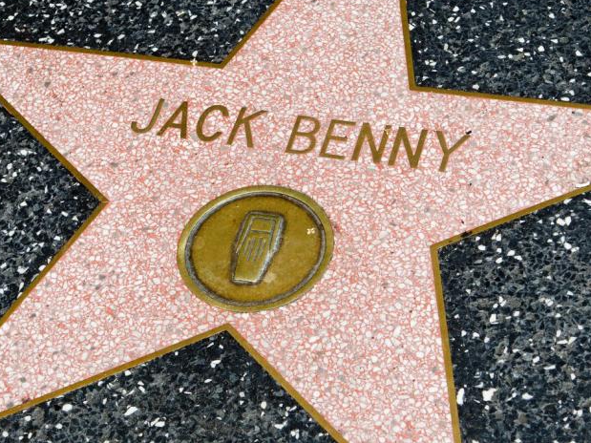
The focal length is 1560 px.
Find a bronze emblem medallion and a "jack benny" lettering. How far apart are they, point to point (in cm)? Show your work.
Bronze emblem medallion: at (255, 248), depth ≈ 154.1 cm
"jack benny" lettering: at (307, 135), depth ≈ 160.8 cm
Difference in the image plane ≈ 12.7 cm
Depth difference = 160.8 − 154.1 = 6.7 cm
Distance = √(difference in the image plane² + depth difference²) = √(12.7² + 6.7²) = 14.4 cm
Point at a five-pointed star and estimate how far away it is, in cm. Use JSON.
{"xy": [366, 204], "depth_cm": 154.9}
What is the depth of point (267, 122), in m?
1.623
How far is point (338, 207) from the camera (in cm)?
155.3
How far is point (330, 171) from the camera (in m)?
1.580
